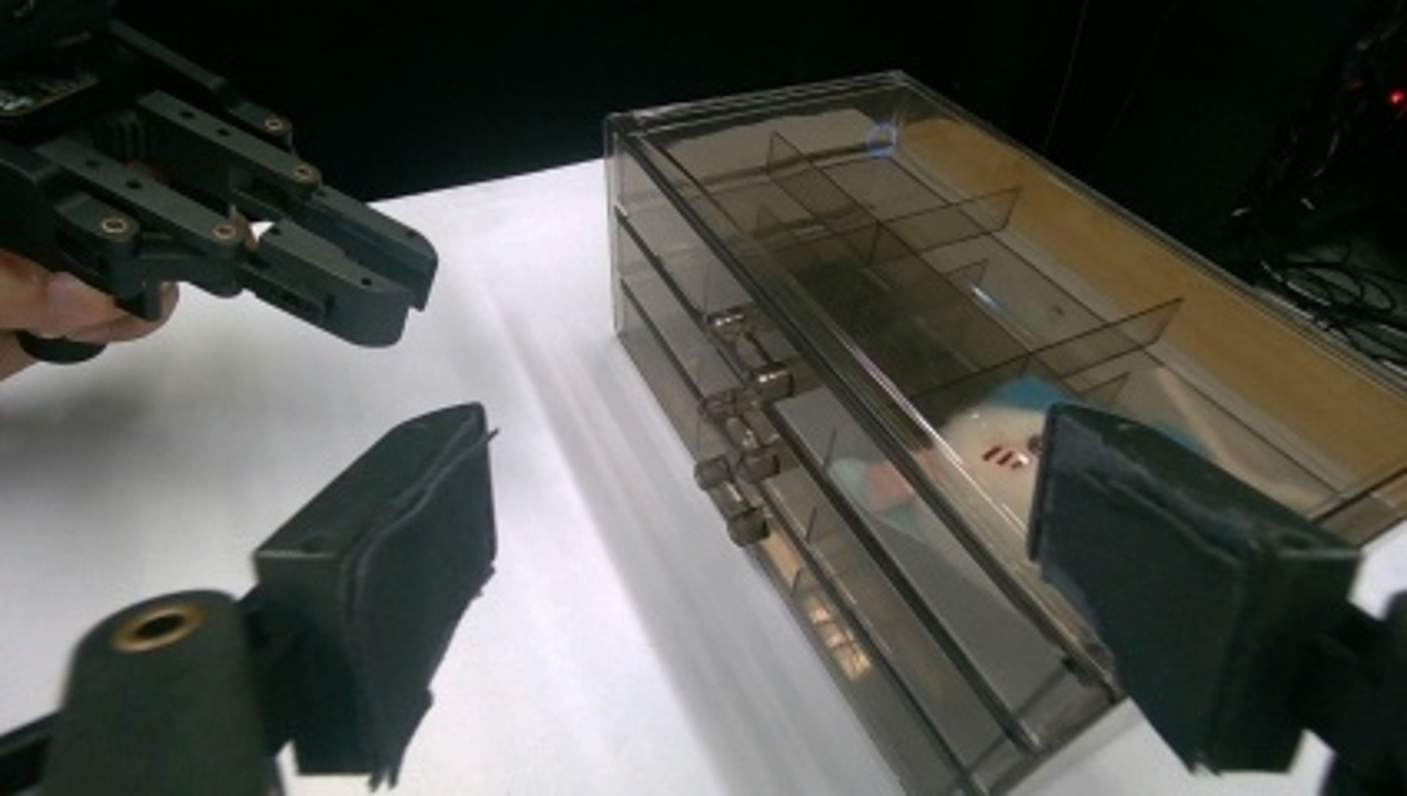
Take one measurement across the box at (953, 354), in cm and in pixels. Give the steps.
True size ≈ 16.5 cm
Opposite edges: (722, 513), (1144, 225)
Size in the image = √((1144 − 722)² + (513 − 225)²) = 511 px
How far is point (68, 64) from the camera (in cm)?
20.0
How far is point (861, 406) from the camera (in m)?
0.167
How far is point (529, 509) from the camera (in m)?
0.267
